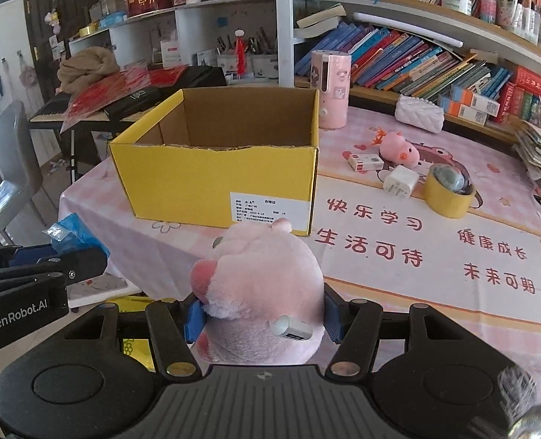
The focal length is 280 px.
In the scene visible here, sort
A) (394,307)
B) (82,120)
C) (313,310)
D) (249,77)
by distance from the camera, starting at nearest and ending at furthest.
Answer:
(313,310) → (394,307) → (82,120) → (249,77)

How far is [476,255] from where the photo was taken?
11.67 inches

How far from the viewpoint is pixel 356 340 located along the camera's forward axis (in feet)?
0.23

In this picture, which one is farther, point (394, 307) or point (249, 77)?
point (249, 77)

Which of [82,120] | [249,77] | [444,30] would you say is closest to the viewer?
[444,30]

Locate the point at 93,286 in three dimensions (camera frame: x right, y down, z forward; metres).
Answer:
(-0.795, 0.304, 1.051)

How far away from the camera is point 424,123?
562 millimetres

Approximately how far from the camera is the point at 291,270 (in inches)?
4.50

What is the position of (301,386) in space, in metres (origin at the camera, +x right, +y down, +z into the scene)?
(0.007, 0.035, 0.051)

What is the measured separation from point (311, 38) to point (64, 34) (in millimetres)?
1762

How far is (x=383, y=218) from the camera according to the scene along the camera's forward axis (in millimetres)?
351

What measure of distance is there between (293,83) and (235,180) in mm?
557

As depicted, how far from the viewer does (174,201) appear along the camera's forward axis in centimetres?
32.3

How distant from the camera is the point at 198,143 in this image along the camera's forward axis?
497mm

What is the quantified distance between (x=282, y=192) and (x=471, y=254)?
0.27 meters

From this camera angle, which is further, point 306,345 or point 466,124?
point 466,124

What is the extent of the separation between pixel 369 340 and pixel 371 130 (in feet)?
1.91

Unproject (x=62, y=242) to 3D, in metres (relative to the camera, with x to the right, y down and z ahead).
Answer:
(-0.127, 0.014, 0.136)

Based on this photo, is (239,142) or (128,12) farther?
(128,12)

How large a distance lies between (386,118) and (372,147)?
0.19 meters

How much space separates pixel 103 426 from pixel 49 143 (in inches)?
114.31

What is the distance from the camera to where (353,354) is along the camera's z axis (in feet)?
0.20

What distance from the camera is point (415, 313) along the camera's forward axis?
8.1 centimetres
